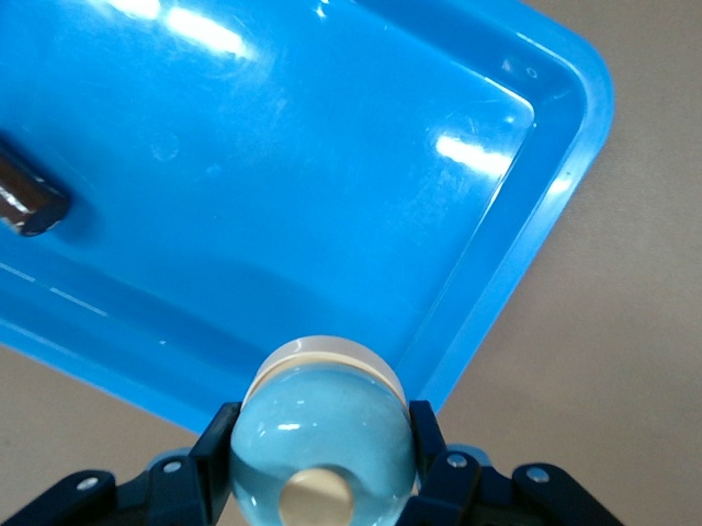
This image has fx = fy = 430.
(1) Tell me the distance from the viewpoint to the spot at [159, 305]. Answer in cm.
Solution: 25.1
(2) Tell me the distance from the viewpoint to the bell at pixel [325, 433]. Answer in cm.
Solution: 11.3
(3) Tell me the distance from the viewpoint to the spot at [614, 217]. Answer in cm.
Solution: 23.2
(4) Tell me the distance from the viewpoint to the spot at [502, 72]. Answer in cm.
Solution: 21.0
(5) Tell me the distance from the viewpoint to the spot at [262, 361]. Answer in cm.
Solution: 25.6
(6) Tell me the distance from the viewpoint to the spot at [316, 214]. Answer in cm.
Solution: 23.4
